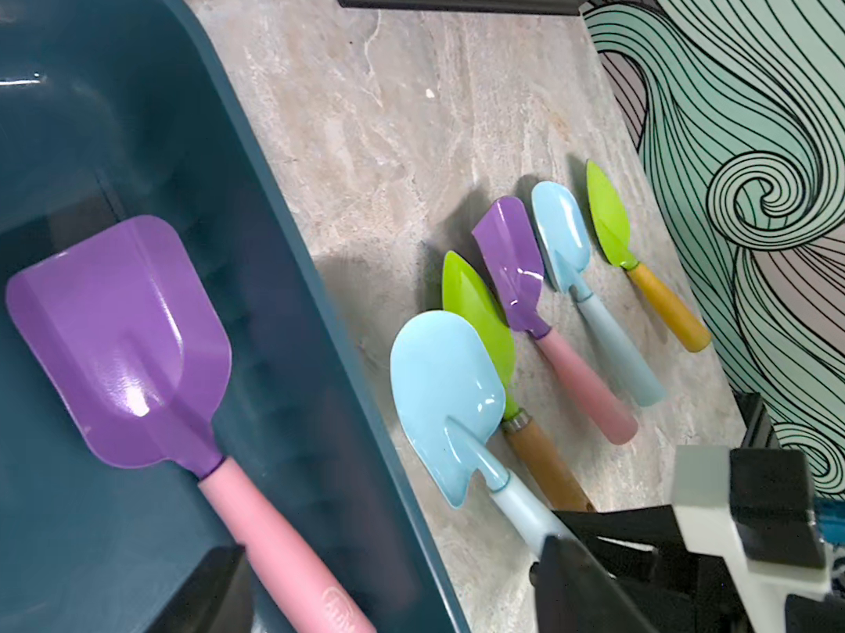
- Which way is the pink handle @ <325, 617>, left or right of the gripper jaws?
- left
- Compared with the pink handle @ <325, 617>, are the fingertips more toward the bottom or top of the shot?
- top
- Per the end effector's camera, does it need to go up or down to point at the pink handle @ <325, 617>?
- down
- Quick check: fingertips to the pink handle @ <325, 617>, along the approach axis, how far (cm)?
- 7.1 centimetres
